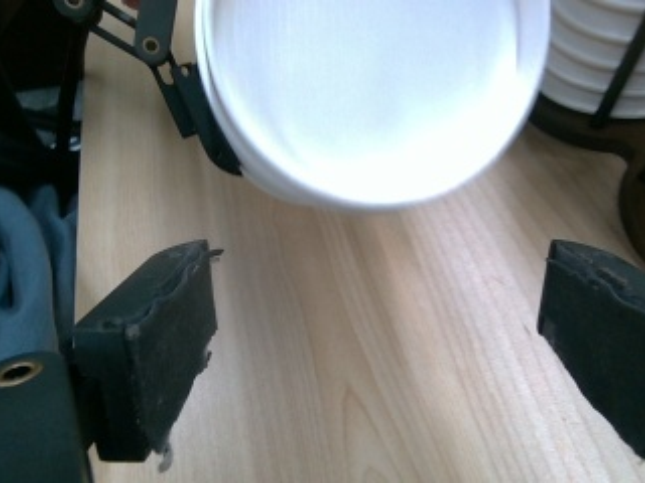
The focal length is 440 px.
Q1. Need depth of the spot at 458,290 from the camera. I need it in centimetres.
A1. Maybe 19.7 cm.

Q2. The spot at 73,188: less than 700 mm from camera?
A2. Yes

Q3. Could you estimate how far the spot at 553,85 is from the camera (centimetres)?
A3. About 21.7 cm.

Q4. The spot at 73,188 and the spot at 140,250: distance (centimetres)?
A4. Around 10.9 cm.

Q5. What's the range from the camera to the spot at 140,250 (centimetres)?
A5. 24.6 cm.

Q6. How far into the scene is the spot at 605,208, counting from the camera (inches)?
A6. It's about 7.9 in away.

